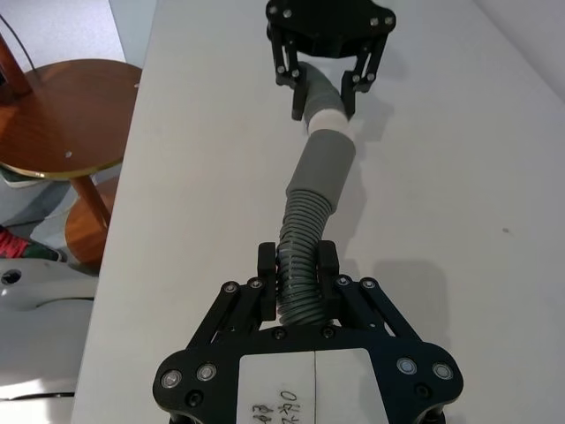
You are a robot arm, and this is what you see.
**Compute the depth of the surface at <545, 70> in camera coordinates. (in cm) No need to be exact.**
around 39cm

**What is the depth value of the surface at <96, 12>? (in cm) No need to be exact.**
around 158cm

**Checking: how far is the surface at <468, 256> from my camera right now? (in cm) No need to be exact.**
around 26cm

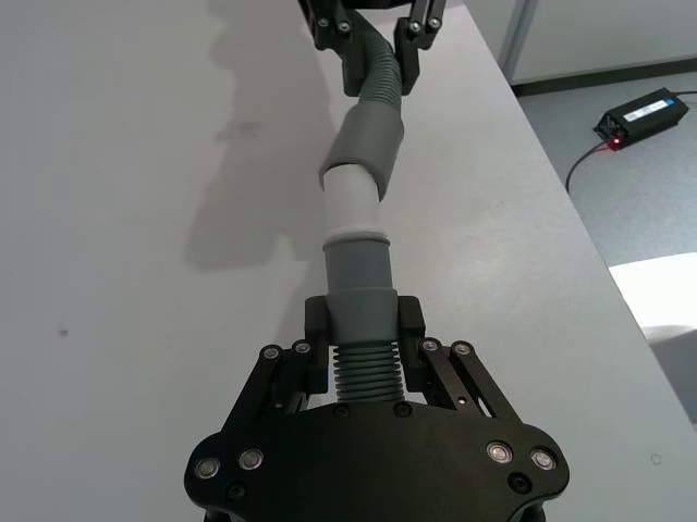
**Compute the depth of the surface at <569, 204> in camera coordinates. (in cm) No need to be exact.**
around 26cm

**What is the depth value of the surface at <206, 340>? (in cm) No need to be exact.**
around 23cm

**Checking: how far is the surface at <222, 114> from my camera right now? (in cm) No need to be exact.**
around 32cm

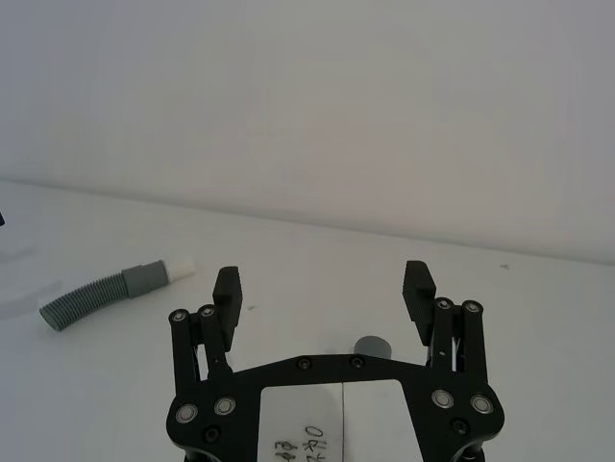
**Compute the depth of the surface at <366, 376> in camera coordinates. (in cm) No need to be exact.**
around 11cm

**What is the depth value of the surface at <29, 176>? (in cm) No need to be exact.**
around 52cm

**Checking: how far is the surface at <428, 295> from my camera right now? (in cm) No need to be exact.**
around 15cm

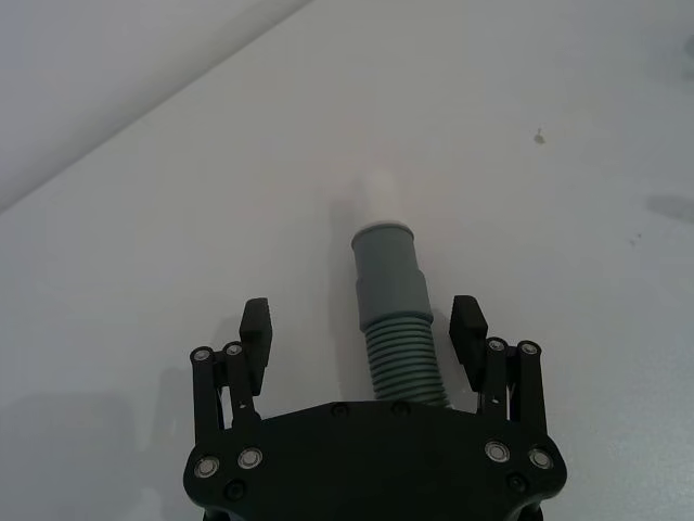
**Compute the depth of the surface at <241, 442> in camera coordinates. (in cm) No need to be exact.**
around 10cm

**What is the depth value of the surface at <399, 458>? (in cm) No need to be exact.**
around 10cm

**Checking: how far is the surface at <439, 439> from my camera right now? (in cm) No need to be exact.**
around 10cm

